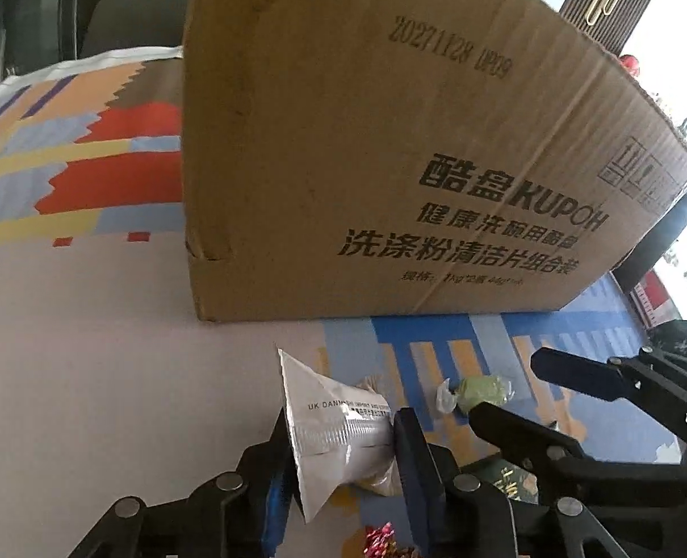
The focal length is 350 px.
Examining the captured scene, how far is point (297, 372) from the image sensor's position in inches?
3.56

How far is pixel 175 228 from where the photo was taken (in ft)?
0.57

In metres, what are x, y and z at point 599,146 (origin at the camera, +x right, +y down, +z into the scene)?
(0.087, -0.050, 0.091)

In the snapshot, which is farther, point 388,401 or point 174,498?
point 388,401

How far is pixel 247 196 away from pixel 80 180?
182 millimetres

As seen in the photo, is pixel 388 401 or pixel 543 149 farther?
pixel 388 401

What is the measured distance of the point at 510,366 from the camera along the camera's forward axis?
0.17 metres

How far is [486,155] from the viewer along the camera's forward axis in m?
0.09

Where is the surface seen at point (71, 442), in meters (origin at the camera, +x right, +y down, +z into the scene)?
(-0.108, 0.059, 0.094)

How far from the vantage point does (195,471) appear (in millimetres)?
104

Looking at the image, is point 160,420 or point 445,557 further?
point 160,420

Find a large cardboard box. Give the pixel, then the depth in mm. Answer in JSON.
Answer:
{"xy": [380, 171], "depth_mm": 94}

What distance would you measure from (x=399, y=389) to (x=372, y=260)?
61 mm

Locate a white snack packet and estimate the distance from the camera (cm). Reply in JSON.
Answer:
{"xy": [329, 426], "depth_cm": 8.7}

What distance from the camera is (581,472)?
0.264 ft

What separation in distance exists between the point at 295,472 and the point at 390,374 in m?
0.08

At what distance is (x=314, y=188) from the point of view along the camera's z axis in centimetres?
9.5

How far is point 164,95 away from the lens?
0.28m

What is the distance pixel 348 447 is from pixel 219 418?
0.197ft
